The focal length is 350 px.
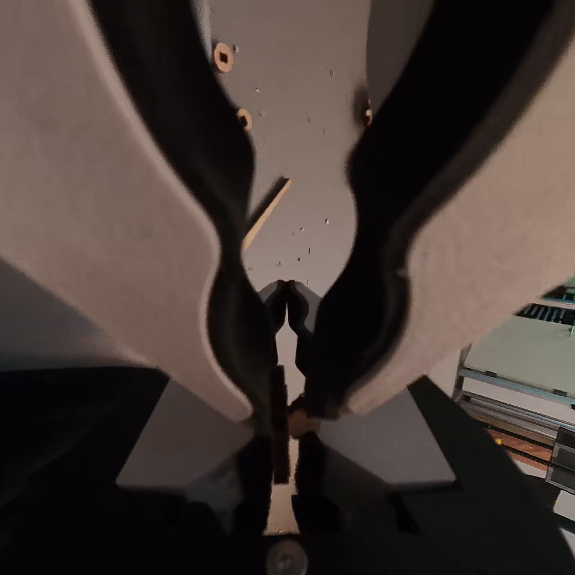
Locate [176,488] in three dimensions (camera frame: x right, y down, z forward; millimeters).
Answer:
(-20, 36, 61)

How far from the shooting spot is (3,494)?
10.0 cm

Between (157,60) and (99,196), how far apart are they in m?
0.011

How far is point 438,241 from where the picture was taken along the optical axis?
28 mm

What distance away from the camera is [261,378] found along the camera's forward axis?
0.062m

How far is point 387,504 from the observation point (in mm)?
58

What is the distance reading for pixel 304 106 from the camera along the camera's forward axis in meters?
0.203

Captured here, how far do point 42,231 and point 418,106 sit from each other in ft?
0.096

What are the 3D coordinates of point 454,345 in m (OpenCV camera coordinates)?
(0.019, 0.007, 0.039)

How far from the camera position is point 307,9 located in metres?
0.193

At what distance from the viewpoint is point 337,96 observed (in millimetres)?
224

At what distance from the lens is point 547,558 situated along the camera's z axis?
0.165 feet

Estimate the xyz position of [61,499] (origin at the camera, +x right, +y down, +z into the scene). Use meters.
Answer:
(-0.040, 0.037, 0.059)

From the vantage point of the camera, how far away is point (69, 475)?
0.063 meters
